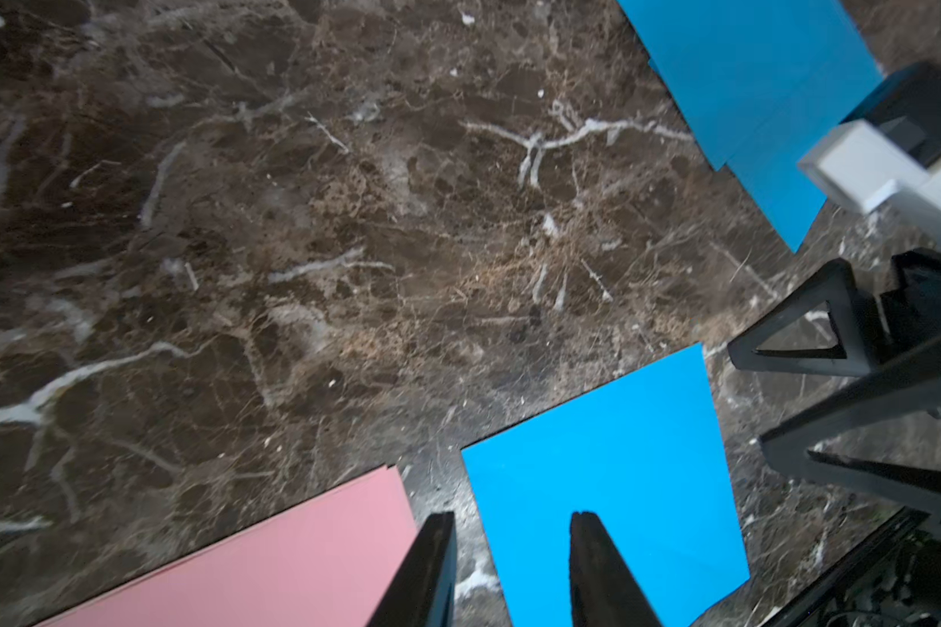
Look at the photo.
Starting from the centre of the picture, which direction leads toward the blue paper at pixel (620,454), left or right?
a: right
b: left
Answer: a
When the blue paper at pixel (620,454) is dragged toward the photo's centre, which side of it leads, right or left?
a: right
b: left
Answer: b
